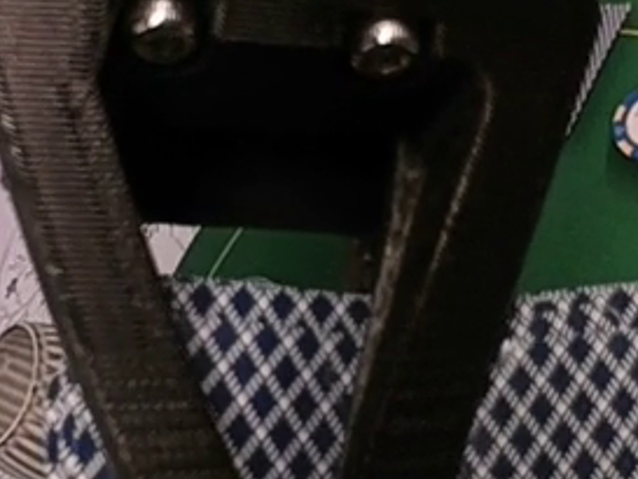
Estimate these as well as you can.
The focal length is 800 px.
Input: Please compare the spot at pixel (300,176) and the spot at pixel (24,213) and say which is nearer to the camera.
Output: The spot at pixel (24,213)
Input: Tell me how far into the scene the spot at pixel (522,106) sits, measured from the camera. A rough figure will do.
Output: 8 centimetres
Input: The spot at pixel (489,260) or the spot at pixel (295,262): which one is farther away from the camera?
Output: The spot at pixel (295,262)
